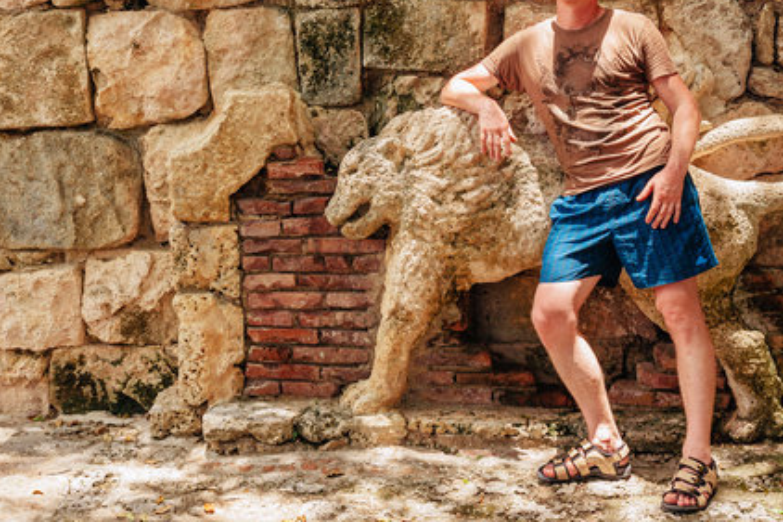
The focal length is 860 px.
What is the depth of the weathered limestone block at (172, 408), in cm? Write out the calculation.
Edge pixels: (148, 410), (204, 410)
Actual size ≈ 21.8 cm
Size in pixels = 204 − 148 = 56 px
Depth = focal length × actual size / size in pixels = 860 × 21.8 / 56 = 334.8 cm
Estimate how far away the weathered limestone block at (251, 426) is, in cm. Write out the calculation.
Edge pixels: (202, 419), (302, 408)
Actual size ≈ 36.7 cm
Size in pixels = √((302 − 202)² + (419 − 408)²) = 101 px
Depth = focal length × actual size / size in pixels = 860 × 36.7 / 101 = 312.5 cm
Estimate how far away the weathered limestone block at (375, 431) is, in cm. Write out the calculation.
Edge pixels: (350, 432), (407, 427)
Actual size ≈ 20.2 cm
Size in pixels = √((407 − 350)² + (432 − 427)²) = 57 px
Depth = focal length × actual size / size in pixels = 860 × 20.2 / 57 = 304.8 cm
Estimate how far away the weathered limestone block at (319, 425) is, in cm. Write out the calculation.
Edge pixels: (294, 422), (351, 422)
Actual size ≈ 20.3 cm
Size in pixels = 351 − 294 = 57 px
Depth = focal length × actual size / size in pixels = 860 × 20.3 / 57 = 306.3 cm
